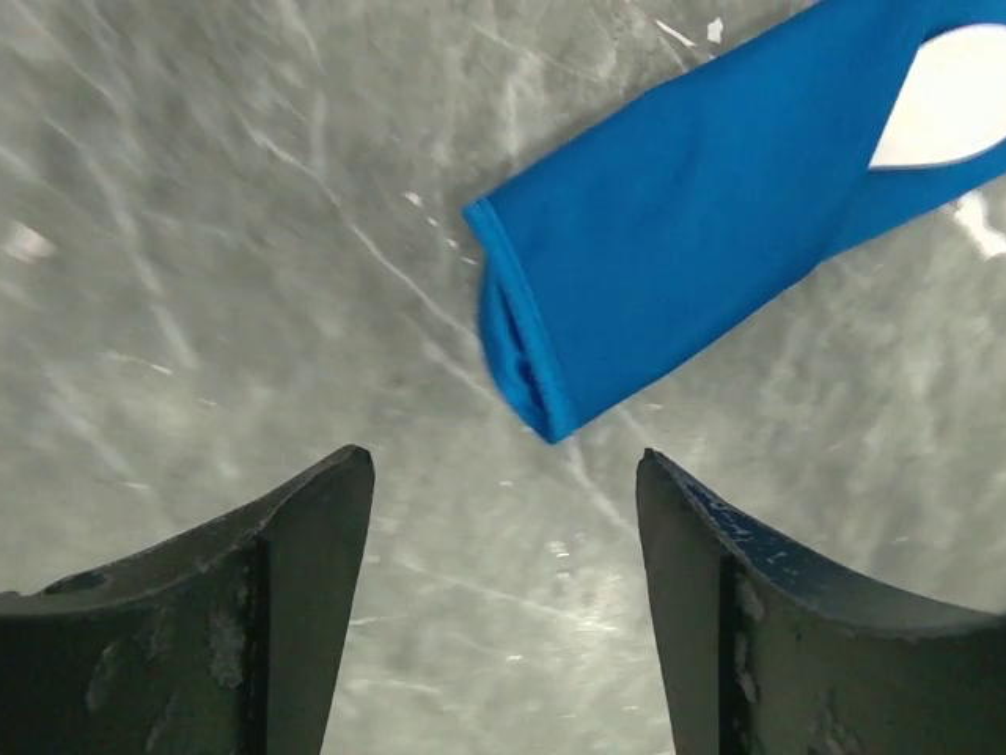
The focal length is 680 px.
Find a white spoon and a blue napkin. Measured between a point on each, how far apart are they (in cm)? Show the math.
White spoon: at (973, 85), depth: about 23.7 cm
Blue napkin: at (671, 219), depth: about 23.5 cm
Offset across the image: about 11.8 cm
Depth offset = 23.7 - 23.5 = 0.2 cm
Distance = sqrt(offset across the image^2 + depth offset^2) = sqrt(11.8^2 + 0.2^2) = 11.8 cm
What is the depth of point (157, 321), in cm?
24.5
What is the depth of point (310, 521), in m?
0.108
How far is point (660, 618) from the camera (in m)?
0.123
